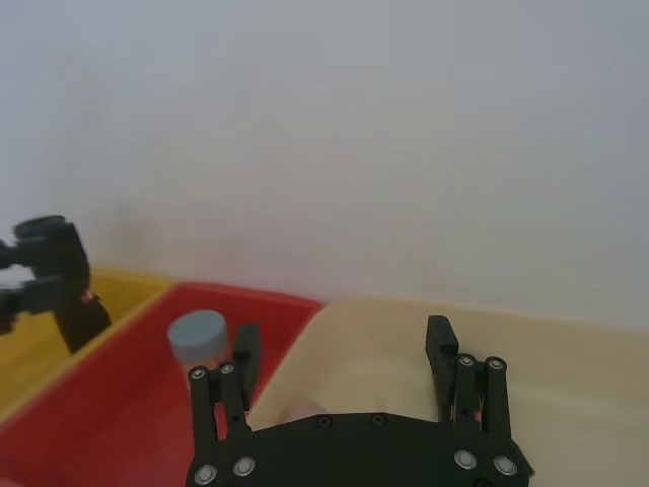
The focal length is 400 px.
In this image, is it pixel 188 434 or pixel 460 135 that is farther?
pixel 188 434

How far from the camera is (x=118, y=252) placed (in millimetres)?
491

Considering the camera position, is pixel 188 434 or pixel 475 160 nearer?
pixel 475 160

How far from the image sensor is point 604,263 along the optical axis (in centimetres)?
31.2

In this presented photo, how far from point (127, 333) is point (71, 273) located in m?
0.086

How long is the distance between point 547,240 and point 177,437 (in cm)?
35.4

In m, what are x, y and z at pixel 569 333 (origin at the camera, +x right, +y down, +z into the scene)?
(0.205, 0.076, 0.332)

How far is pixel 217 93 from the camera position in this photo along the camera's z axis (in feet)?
1.179

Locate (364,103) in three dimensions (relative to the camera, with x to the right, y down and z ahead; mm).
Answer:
(32, -111, 321)

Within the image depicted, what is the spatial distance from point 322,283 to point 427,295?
0.104m

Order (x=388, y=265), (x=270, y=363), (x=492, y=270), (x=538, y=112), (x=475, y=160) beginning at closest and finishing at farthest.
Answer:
(x=538, y=112)
(x=475, y=160)
(x=492, y=270)
(x=388, y=265)
(x=270, y=363)

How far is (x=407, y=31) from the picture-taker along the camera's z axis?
0.950 ft

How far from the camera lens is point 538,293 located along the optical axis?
34.0 cm

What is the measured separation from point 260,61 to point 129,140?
175 mm

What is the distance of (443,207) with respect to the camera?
336 mm

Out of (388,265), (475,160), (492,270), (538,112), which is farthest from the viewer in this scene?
(388,265)

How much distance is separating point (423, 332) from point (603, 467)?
166 millimetres

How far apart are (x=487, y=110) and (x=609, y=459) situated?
28.4 centimetres

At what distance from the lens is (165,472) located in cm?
31.9

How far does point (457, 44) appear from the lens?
28.2 cm

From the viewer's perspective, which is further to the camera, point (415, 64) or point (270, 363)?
point (270, 363)

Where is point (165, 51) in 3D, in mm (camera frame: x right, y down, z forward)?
(-144, -173, 359)

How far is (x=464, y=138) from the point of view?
1.008 ft
